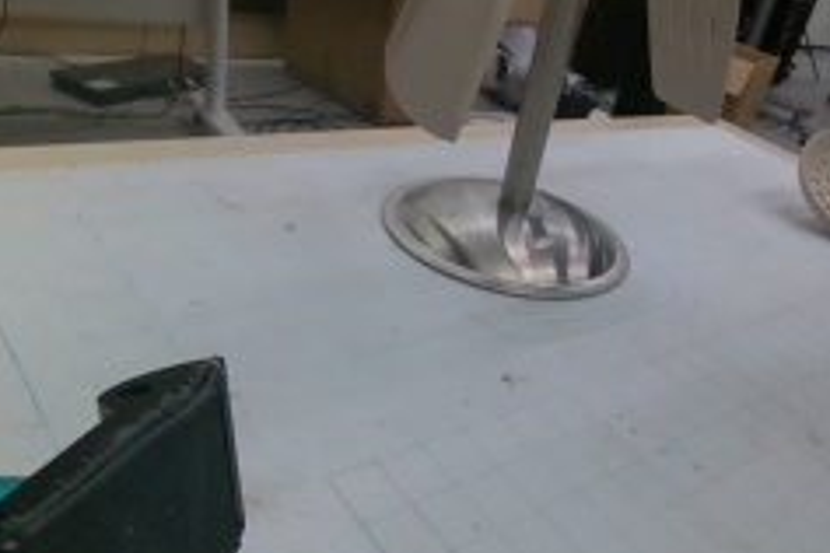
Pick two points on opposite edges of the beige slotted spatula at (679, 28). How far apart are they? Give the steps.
True size ≈ 3.7 cm
Edges: (649, 28), (733, 28)
Apparent size = 733 - 649 = 84 px
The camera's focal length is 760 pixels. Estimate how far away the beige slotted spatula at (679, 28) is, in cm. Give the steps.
Depth = focal length × true size / apparent size = 760 × 3.7 / 84 = 33.5 cm
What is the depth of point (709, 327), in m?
0.421
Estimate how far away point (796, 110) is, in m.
3.499
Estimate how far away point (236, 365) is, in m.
0.306
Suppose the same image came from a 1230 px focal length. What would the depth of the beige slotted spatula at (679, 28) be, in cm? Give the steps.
Depth = focal length × true size / apparent size = 1230 × 3.7 / 84 = 54.2 cm
